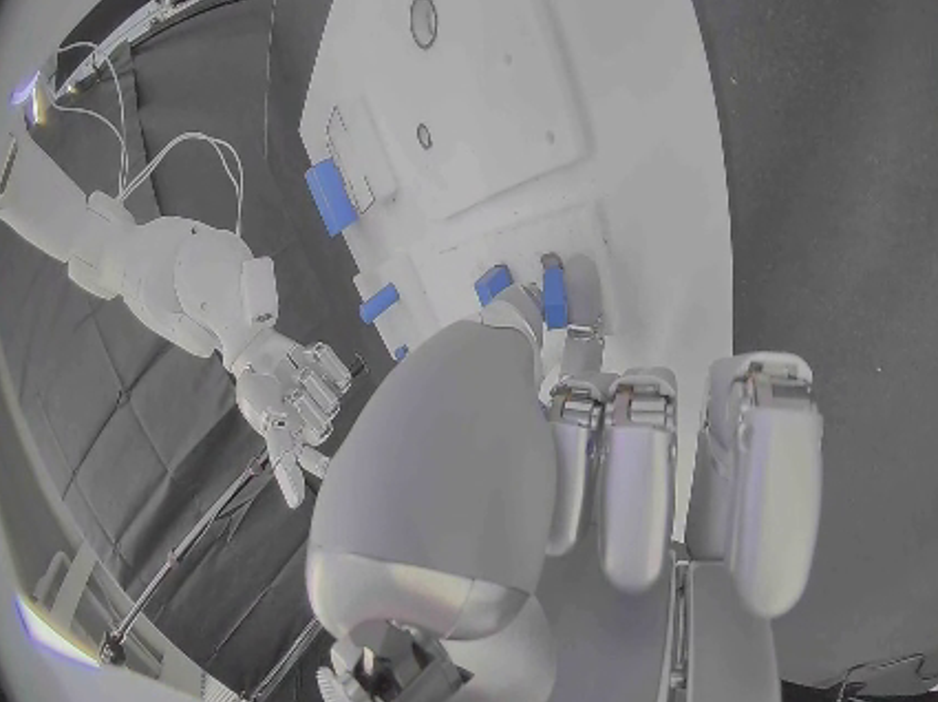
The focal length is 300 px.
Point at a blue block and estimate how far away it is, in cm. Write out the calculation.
Location: (338, 213)
Edge pixels: (317, 163), (345, 228)
Size in the image = √((345 − 317)² + (228 − 163)²) = 71 px
Actual size ≈ 6.0 cm
Depth = focal length × actual size ÷ size in the image = 300 × 6.0 ÷ 71 = 25.4 cm
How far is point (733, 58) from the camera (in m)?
0.063
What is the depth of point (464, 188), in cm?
15.1
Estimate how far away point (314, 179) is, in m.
0.235
